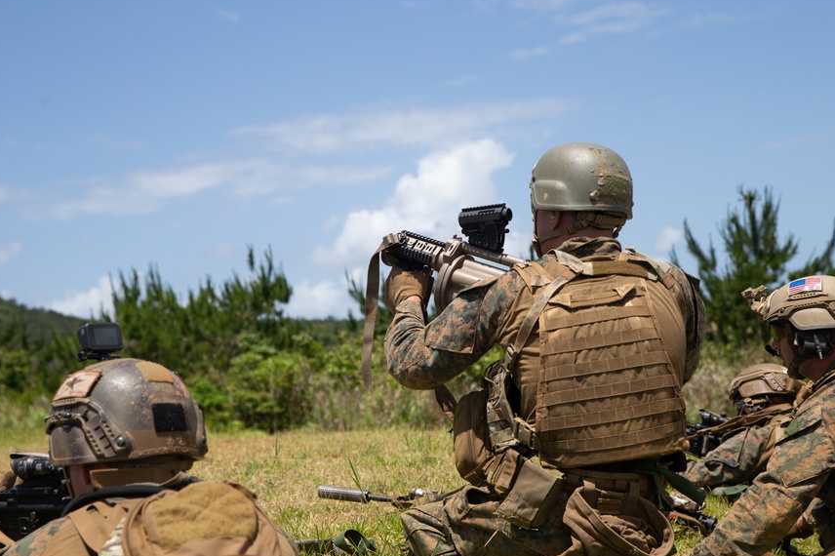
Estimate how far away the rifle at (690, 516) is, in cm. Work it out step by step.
Edge pixels: (670, 496), (717, 520)
True size ≈ 34.0 cm
Size in the image = √((717 - 670)² + (520 - 496)²) = 53 px
Focal length ≈ 890 px
Distance from the camera = focal length × true size / size in the image = 890 × 34.0 / 53 = 570.9 cm
